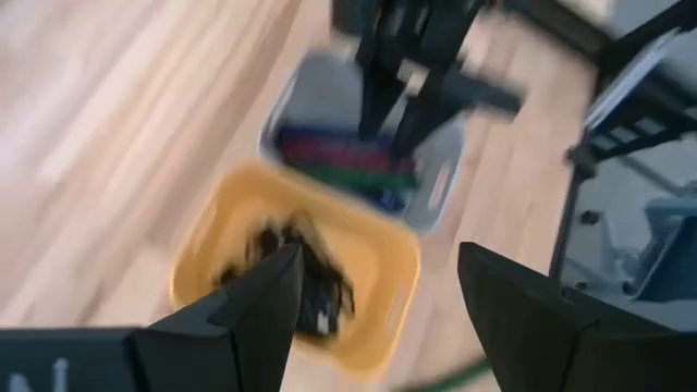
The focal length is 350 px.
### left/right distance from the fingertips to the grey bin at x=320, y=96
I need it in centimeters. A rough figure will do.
left by 5

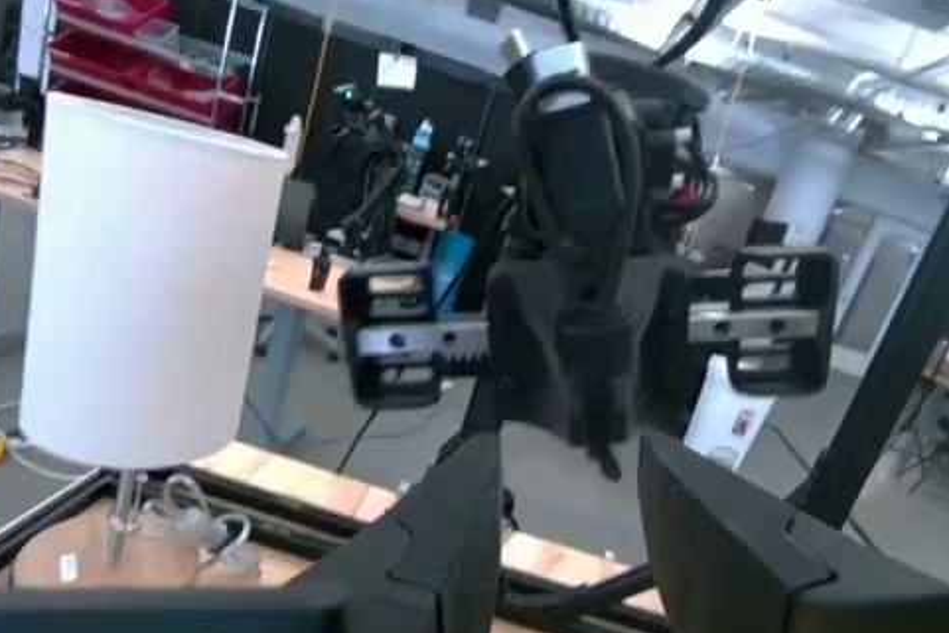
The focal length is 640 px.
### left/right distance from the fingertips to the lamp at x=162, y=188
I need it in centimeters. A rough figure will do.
left by 24

